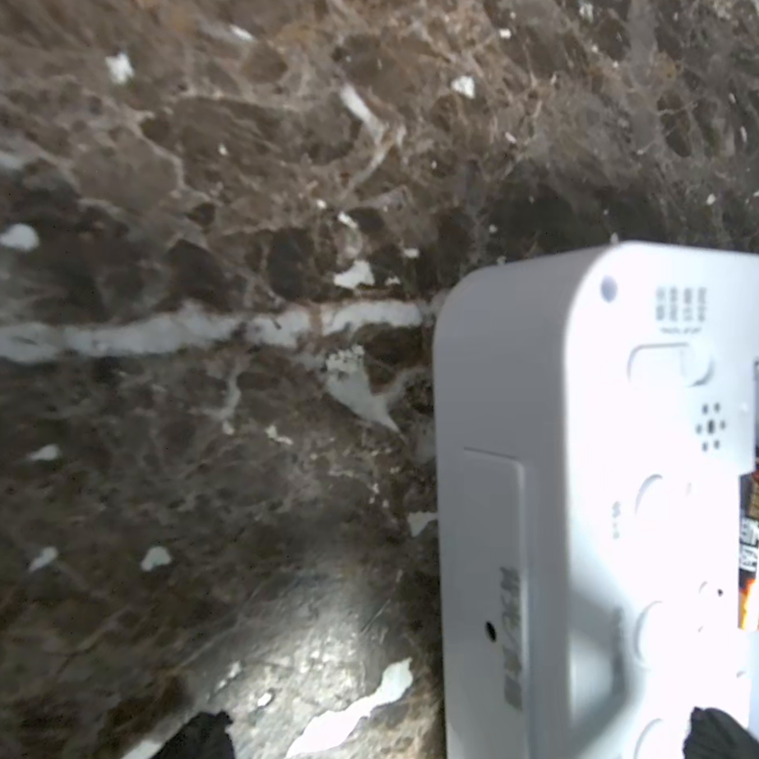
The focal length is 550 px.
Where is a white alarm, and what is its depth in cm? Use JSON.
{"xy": [608, 358], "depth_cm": 9.3}
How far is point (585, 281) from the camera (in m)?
0.089
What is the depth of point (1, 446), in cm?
8.7
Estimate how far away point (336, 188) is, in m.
0.113
